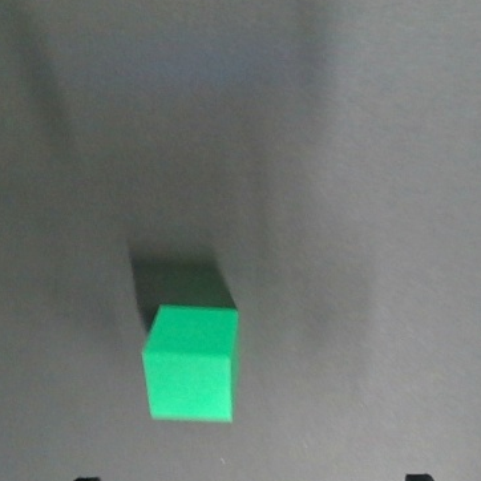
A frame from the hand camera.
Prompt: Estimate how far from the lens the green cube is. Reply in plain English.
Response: The z-distance from the camera to the green cube is 20.0 cm.

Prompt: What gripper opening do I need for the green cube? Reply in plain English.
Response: The span of the green cube from edge to edge is 3.7 cm.

